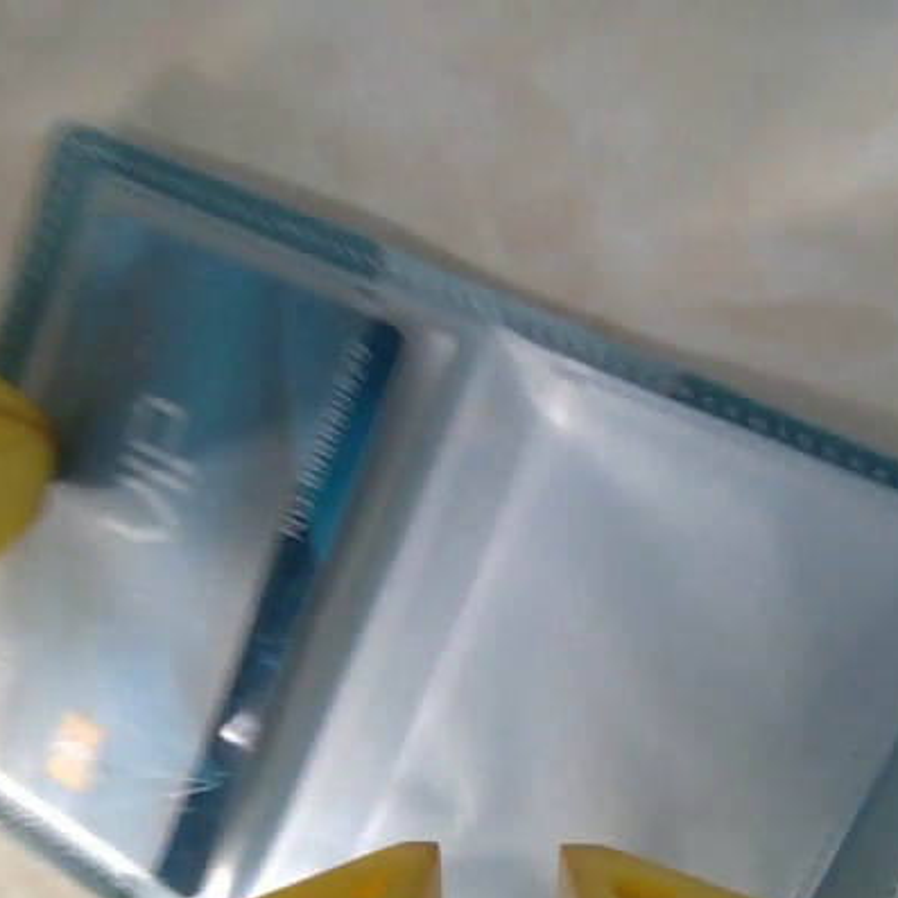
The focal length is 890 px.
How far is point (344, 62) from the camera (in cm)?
12.3
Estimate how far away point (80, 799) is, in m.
0.132
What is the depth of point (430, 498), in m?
0.116
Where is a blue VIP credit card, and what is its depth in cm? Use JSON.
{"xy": [100, 684], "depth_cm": 12.9}
